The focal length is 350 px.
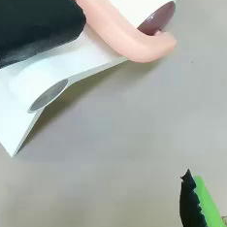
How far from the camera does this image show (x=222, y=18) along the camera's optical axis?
9.62 inches

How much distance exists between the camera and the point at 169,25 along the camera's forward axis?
0.802ft

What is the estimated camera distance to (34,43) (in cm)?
13.3

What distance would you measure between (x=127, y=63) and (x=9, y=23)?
0.429 ft

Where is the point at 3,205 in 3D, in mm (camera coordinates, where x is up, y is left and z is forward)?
(-67, 78, 237)

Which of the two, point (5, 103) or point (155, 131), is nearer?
point (5, 103)

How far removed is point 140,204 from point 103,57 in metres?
0.110

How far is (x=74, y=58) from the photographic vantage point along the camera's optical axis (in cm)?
16.6

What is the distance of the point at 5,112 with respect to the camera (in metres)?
0.215

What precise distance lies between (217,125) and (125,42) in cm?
10.2

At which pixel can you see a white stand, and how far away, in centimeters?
(36, 86), 15.1 centimeters

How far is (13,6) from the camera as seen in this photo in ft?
0.421

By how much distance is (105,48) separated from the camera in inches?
7.19

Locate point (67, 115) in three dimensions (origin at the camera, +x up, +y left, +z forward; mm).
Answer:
(-2, 32, 241)

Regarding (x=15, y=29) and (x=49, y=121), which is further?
(x=49, y=121)

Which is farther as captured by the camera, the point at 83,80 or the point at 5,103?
the point at 83,80

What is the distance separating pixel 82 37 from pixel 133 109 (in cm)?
8.0

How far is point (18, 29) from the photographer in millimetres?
124
